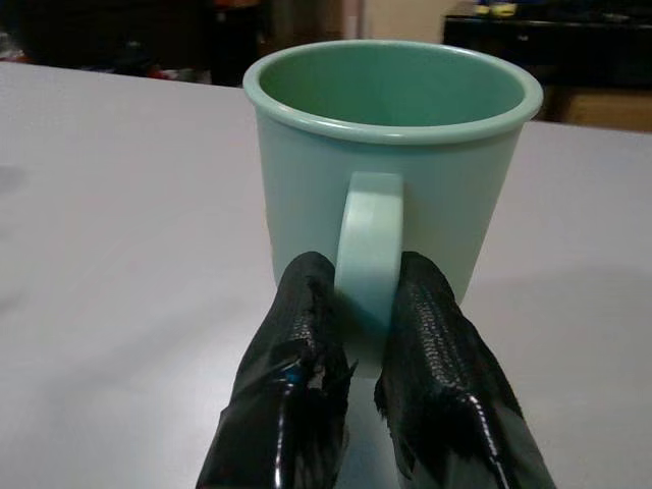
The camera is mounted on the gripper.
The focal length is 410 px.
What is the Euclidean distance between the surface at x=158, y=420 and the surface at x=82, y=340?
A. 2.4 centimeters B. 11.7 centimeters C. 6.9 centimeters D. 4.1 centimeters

C. 6.9 centimeters

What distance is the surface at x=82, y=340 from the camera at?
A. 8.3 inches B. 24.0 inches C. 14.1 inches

A. 8.3 inches

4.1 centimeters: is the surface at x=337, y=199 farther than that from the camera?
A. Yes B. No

A. Yes

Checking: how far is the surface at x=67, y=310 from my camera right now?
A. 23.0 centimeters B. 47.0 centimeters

A. 23.0 centimeters

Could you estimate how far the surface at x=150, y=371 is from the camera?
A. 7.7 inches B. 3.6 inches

A. 7.7 inches

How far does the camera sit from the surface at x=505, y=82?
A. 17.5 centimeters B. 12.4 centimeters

B. 12.4 centimeters

